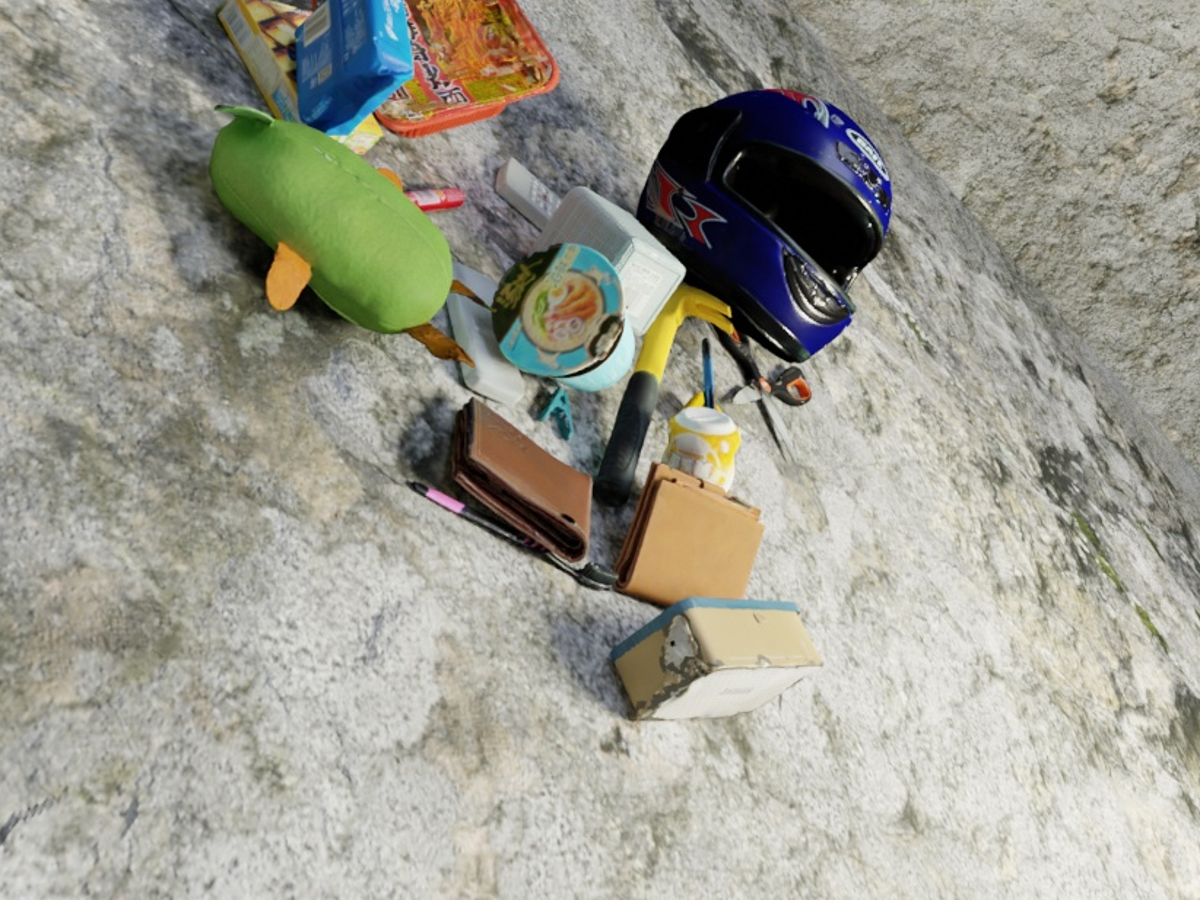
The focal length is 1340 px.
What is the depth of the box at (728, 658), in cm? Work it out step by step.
Edge pixels: (624, 693), (802, 620)
Actual span across the view ≈ 14.5 cm
Span in the image = √((802 − 624)² + (693 − 620)²) = 192 px
Depth = focal length × actual span / span in the image = 1340 × 14.5 / 192 = 101.2 cm
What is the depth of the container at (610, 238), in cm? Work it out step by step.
Edge pixels: (557, 207), (666, 303)
Actual span across the view ≈ 13.3 cm
Span in the image = √((666 − 557)² + (303 − 207)²) = 145 px
Depth = focal length × actual span / span in the image = 1340 × 13.3 / 145 = 122.9 cm
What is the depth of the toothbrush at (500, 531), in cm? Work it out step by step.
Edge pixels: (407, 486), (614, 585)
Actual span across the view ≈ 16.6 cm
Span in the image = √((614 − 407)² + (585 − 486)²) = 229 px
Depth = focal length × actual span / span in the image = 1340 × 16.6 / 229 = 97.1 cm
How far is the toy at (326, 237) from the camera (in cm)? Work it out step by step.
Edge pixels: (218, 107), (473, 364)
Actual span across the view ≈ 26.1 cm
Span in the image = √((473 − 218)² + (364 − 107)²) = 362 px
Depth = focal length × actual span / span in the image = 1340 × 26.1 / 362 = 96.6 cm
